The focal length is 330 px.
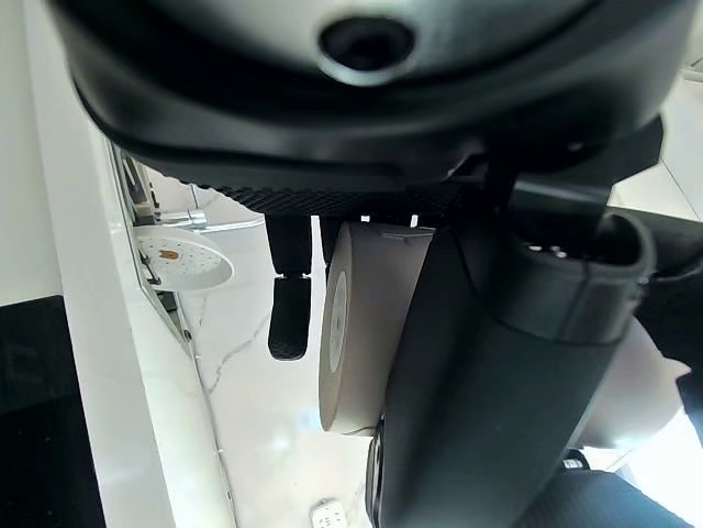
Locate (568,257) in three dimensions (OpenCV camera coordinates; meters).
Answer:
(0.033, -0.003, 0.054)

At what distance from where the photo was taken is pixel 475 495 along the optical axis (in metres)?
0.07

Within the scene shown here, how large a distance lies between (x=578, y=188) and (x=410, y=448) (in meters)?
0.06

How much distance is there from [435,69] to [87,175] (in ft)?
1.14

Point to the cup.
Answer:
[358,331]

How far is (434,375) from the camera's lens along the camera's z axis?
6.7cm

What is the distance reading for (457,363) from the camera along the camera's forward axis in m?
0.06

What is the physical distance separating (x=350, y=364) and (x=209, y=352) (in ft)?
2.51

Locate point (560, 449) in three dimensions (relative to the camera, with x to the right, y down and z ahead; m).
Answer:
(0.038, 0.034, 0.066)

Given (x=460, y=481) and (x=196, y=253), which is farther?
(x=196, y=253)

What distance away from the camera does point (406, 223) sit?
0.10 m

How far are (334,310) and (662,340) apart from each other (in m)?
0.09

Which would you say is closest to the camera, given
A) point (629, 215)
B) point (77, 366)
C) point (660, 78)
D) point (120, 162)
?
point (660, 78)

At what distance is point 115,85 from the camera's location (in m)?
0.05

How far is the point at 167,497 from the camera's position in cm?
23.1

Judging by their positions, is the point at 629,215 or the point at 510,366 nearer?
the point at 510,366

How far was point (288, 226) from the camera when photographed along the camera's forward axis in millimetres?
133

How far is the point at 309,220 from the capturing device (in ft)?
0.45
